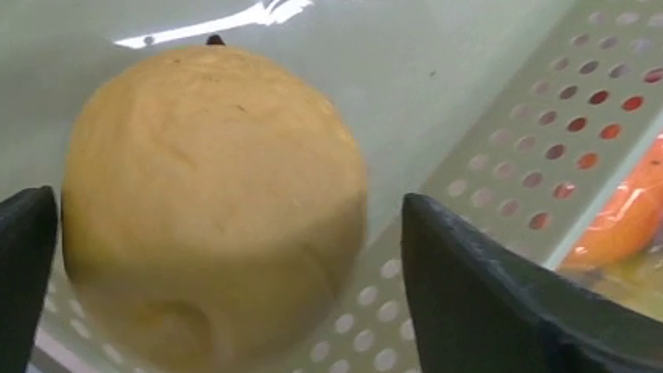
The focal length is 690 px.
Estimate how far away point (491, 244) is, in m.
0.110
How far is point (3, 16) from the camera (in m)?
0.243
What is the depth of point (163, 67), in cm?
14.6
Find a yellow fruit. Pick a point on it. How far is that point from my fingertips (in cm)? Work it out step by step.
Where the fingertips would meet: at (226, 204), depth: about 14.8 cm
Yellow fruit: at (211, 198), depth: about 13.4 cm
Forward = object depth - fingertip depth = 13.4 - 14.8 = -1.4 cm
Right of the fingertips: about -0.2 cm
Down from the fingertips: about -0.3 cm
Distance = sqrt(forward^2 + right^2 + down^2) = sqrt((-1.4)^2 + (-0.2)^2 + (-0.3)^2) = 1.4 cm
